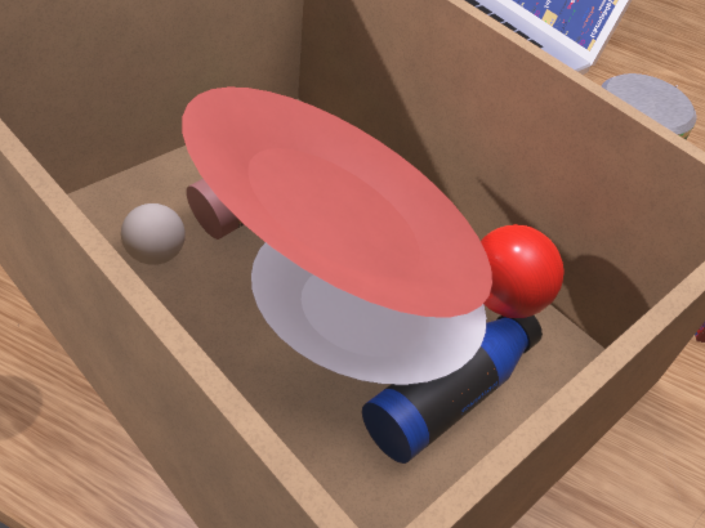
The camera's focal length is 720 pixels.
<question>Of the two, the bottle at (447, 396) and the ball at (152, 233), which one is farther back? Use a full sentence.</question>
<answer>Measured from the camera, the farther of the bottle at (447, 396) and the ball at (152, 233) is the ball.</answer>
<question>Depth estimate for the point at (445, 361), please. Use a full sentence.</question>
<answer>The point at (445, 361) sits 42.5 centimeters from the camera.</answer>
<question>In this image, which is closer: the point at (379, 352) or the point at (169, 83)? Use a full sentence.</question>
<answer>For the point at (379, 352) versus the point at (169, 83), closer to the camera is the point at (379, 352).</answer>
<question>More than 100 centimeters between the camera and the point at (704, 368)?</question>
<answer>No</answer>
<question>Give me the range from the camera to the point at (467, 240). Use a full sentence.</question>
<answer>From the lens, the point at (467, 240) is about 44.8 centimeters away.</answer>
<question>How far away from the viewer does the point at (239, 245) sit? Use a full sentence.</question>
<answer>The photo places the point at (239, 245) at a depth of 53.9 centimeters.</answer>
